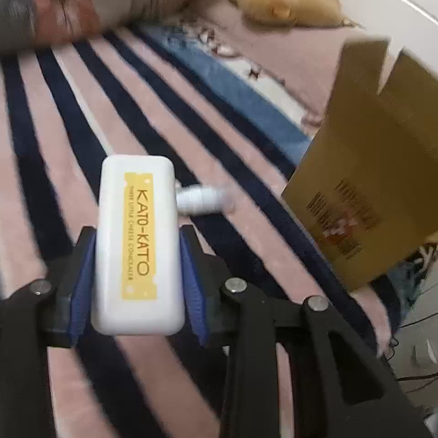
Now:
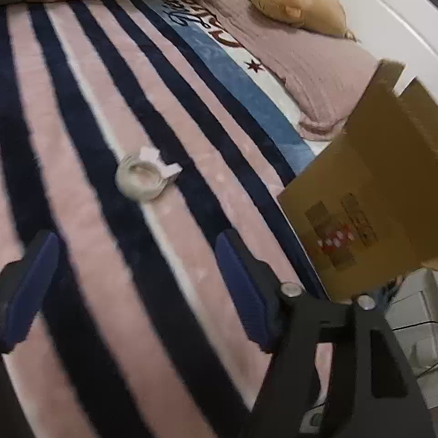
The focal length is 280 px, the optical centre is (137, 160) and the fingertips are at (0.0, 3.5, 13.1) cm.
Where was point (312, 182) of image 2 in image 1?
[308, 175]
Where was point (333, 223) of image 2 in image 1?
[334, 212]
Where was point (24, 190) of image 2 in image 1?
[43, 217]
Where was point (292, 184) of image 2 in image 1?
[291, 180]
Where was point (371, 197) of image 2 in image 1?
[364, 180]
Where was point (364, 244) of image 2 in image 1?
[367, 228]
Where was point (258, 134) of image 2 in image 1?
[260, 139]
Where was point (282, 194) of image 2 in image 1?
[284, 192]
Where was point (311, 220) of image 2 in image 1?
[314, 212]
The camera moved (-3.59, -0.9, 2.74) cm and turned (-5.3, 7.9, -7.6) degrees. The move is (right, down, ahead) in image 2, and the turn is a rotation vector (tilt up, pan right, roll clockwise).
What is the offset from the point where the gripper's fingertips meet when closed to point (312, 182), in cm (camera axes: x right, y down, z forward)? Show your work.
Same point in image 1: (308, 175)
Lens distortion: too large to triangulate
Estimated depth ≈ 22.3 cm
Right of the camera ≈ 16.3 cm
Down from the camera ≈ 2.0 cm
From the fingertips = (right, down, depth) − fingertips = (16.3, 2.0, 22.3) − (0.0, 3.5, 13.1) = (16.3, -1.5, 9.2) cm
If I closed now, would that point be between the fingertips? no
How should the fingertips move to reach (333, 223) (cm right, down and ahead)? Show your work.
Same point in image 1: (334, 212)
Lens distortion: too large to triangulate
Estimated depth ≈ 20.4 cm
Right of the camera ≈ 17.7 cm
Down from the camera ≈ 5.7 cm
From the fingertips = (right, down, depth) − fingertips = (17.7, 5.7, 20.4) − (0.0, 3.5, 13.1) = (17.7, 2.2, 7.3) cm
If I closed now, would that point be between the fingertips? no
